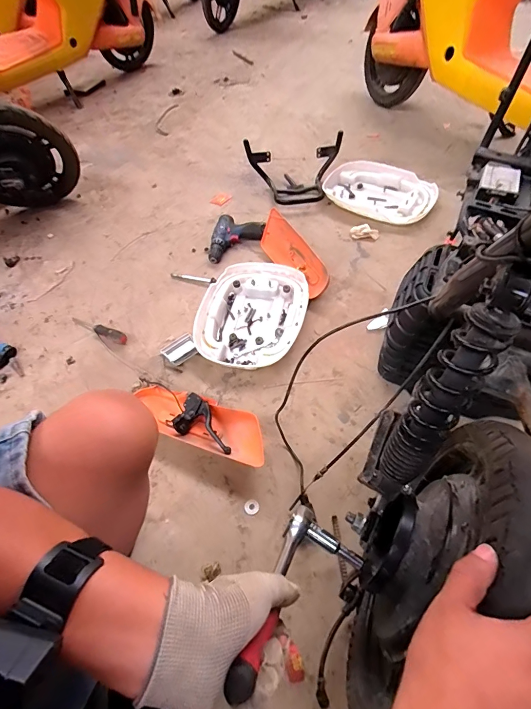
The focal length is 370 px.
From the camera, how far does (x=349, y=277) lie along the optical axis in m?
1.106

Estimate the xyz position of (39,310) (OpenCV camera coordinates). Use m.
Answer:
(-0.649, -0.126, 1.070)

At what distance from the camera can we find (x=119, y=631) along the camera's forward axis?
24.0 centimetres

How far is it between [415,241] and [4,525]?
1217 millimetres

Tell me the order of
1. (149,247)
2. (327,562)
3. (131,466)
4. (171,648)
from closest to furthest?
(171,648), (131,466), (327,562), (149,247)

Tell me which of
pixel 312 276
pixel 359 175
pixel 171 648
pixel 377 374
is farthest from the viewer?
pixel 359 175

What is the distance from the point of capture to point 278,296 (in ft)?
3.436

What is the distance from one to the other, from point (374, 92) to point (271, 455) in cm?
195.6

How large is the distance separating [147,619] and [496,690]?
230mm

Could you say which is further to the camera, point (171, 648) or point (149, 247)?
point (149, 247)

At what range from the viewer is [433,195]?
4.228 ft

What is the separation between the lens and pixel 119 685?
0.763ft

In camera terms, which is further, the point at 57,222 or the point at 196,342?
the point at 57,222

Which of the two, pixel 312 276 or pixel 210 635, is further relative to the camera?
pixel 312 276

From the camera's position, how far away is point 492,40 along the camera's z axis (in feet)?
4.552

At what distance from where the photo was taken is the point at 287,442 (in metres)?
0.792

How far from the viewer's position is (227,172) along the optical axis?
1505 mm

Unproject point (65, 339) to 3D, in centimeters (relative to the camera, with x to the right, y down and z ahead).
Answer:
(-53.5, -4.1, 99.6)

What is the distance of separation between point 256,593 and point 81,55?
8.403 feet

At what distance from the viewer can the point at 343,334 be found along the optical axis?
0.968 metres

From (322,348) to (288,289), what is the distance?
0.209 m

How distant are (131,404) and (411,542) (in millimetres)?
345

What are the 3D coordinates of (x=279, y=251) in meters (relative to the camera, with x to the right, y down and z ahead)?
(0.045, -0.322, 1.165)
